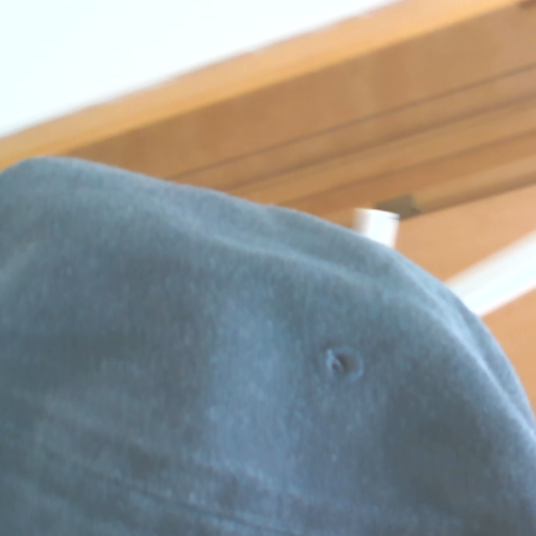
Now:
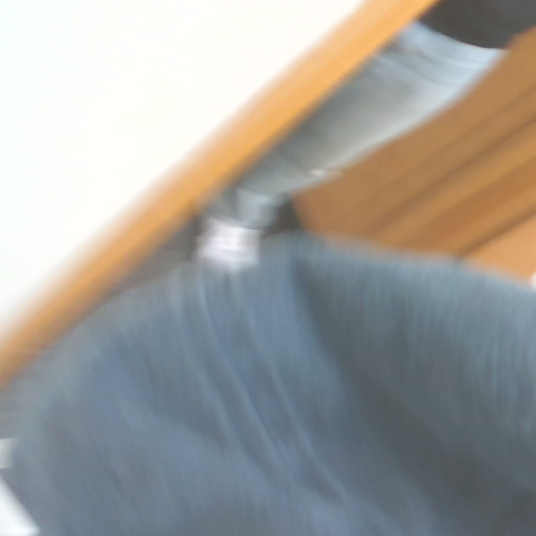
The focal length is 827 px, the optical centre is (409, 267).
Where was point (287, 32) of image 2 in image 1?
[68, 76]
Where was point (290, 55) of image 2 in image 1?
[64, 94]
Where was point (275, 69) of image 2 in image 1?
[45, 101]
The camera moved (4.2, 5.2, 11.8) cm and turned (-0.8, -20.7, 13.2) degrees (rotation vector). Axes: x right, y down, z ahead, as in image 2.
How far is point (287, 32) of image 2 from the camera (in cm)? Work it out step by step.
Same point in image 1: (68, 76)
Lens distortion: small
Corrected for the turn = (68, 76) rotated by (0.8, 20.7, -13.2) degrees = (349, 124)
Shift in y = 124 - 32 = 92 px
Pixels from centre = 124 - 267 = -143 px
Depth = (focal length × move down - pixels from centre × move ahead) / shift = (827 × 5.2 - (-143) × 11.8) / 92 = (4300.4 - (-1687.4)) / 92 = 5987.8 / 92 = 65.1 cm
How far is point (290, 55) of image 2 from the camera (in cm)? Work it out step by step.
Same point in image 1: (64, 94)
Lens distortion: small
Corrected for the turn = (64, 94) rotated by (0.8, 20.7, -13.2) degrees = (350, 141)
Shift in y = 141 - 55 = 86 px
Pixels from centre = 141 - 267 = -126 px
Depth = (focal length × move down - pixels from centre × move ahead) / shift = (827 × 5.2 - (-126) × 11.8) / 86 = (4300.4 - (-1486.8)) / 86 = 5787.2 / 86 = 67.3 cm
